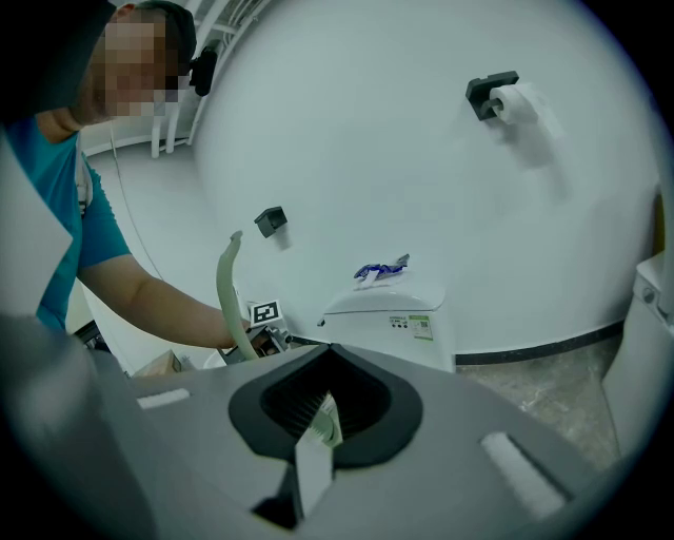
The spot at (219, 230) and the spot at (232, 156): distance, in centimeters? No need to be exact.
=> Looks like 80 centimeters.
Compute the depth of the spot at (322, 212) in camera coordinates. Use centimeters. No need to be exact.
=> I'd say 73 centimeters.
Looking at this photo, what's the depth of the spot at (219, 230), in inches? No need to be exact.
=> Roughly 56 inches.
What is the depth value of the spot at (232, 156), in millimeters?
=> That's 915 millimeters.
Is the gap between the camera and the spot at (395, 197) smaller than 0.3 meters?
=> nope
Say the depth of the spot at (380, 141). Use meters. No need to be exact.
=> The spot at (380, 141) sits about 0.48 meters away.
